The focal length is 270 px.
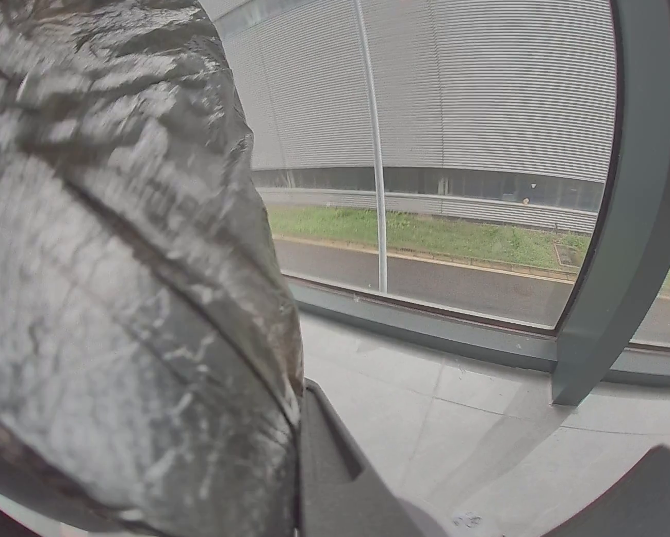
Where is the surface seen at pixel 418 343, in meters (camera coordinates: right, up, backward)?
(0.212, -0.188, -0.669)

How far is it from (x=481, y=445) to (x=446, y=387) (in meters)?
0.15

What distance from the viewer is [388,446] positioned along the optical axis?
18.78 inches

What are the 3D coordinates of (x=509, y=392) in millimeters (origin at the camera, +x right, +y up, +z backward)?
(387, -273, -523)

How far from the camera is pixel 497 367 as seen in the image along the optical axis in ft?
1.89

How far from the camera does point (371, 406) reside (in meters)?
0.55

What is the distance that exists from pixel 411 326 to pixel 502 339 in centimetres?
22.2

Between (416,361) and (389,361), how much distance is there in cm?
6.4

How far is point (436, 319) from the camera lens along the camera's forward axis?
0.66 meters

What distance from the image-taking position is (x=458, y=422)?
0.50 m

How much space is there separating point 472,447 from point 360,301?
1.471 ft

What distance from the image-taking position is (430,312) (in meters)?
0.69

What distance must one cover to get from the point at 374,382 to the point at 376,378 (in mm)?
11

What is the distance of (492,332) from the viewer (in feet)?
1.99

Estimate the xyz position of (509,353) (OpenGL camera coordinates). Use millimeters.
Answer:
(407, -201, -567)

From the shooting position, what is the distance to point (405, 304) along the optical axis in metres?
0.72

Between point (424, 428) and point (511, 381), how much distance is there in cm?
22.7

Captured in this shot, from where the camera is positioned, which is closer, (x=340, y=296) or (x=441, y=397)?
(x=441, y=397)

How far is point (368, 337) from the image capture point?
705 millimetres
